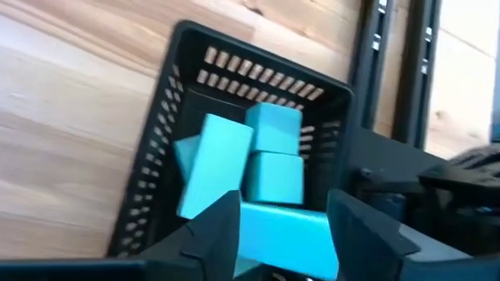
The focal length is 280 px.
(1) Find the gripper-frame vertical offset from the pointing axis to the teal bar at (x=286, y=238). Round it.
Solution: 3 cm down.
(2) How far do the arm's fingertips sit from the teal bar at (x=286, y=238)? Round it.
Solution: 4 cm.
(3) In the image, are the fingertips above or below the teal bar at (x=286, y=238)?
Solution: Above.
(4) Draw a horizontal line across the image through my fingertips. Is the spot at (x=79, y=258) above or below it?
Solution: Below.
